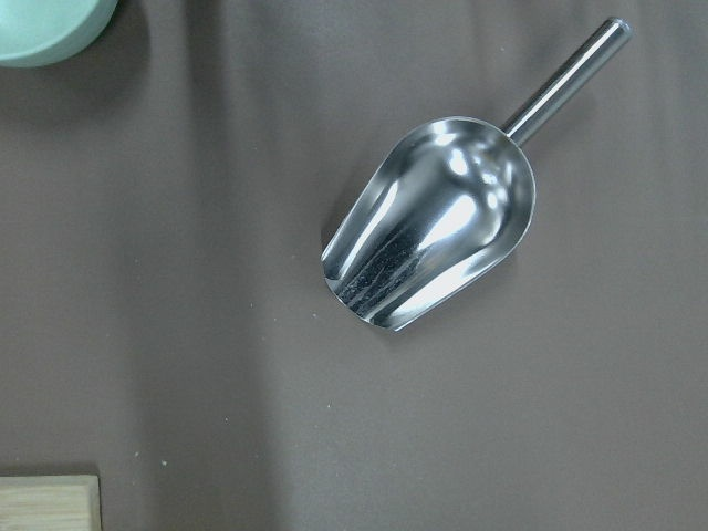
The 3D distance between the metal scoop at [431, 227] and pixel [345, 506] comes to 8 inches.
Pixel [214, 157] and pixel [334, 155] are 3 inches apart.
Along the camera's viewing axis, pixel [366, 352] is 14 inches out.
The estimated distance from pixel [366, 352] to pixel [319, 125] is 6 inches.
Pixel [214, 157] appears at a camera distance of 14 inches.
The straight-line distance between pixel [314, 64] and pixel [219, 173] is 4 inches.
